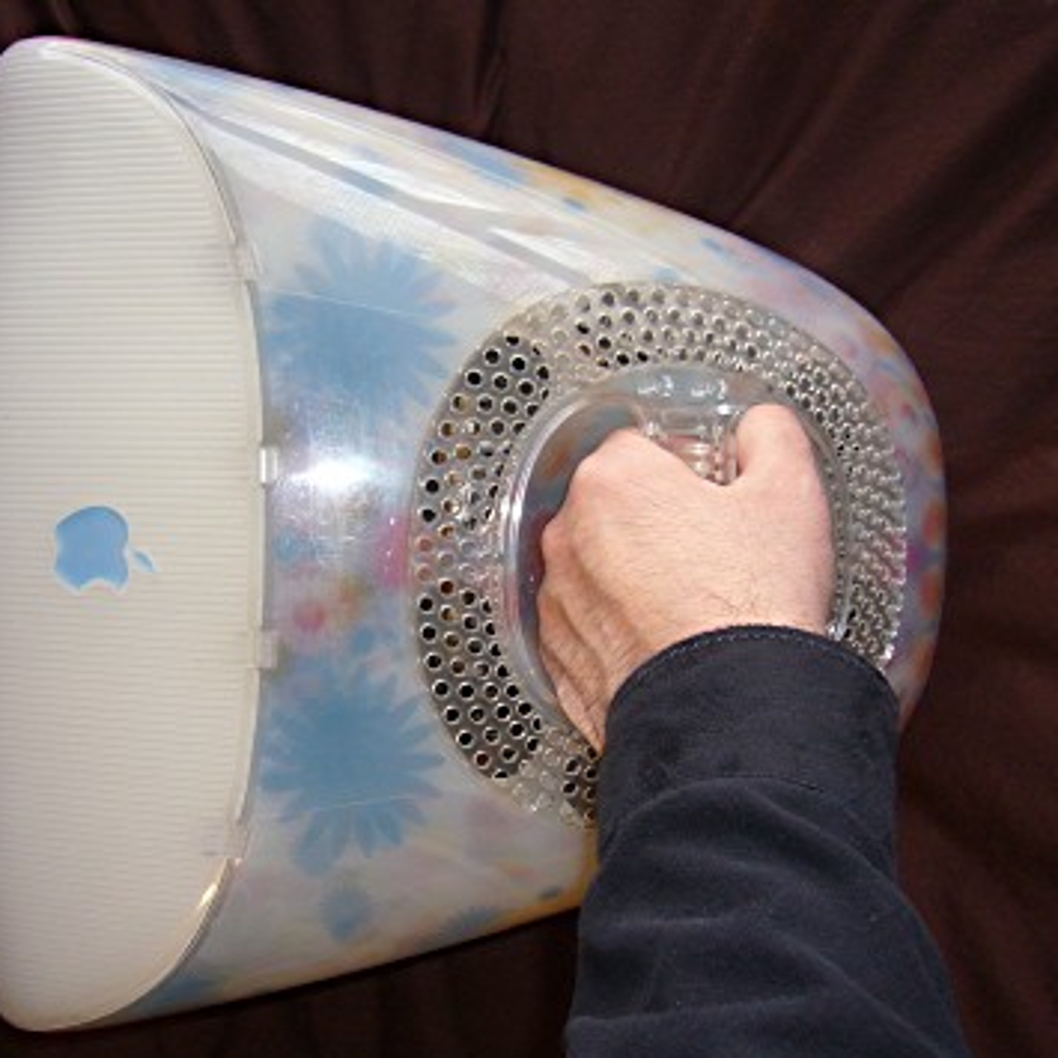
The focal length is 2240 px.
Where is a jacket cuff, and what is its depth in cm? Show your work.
Location: (752, 725)
Opposite edges: (606, 728), (895, 722)
Span in pixels = √((895 - 606)² + (728 - 722)²) = 289 px
True span ≈ 9.9 cm
Distance = focal length · true span / span in pixels = 2240 · 9.9 / 289 = 76.7 cm
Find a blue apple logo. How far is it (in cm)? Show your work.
Location: (96, 549)
Opposite edges: (55, 537), (156, 567)
Span in pixels = √((156 - 55)² + (567 - 537)²) = 105 px
True span ≈ 4.1 cm
Distance = focal length · true span / span in pixels = 2240 · 4.1 / 105 = 87.5 cm
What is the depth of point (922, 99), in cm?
94.5
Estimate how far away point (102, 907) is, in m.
0.880
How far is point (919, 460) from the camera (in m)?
0.912
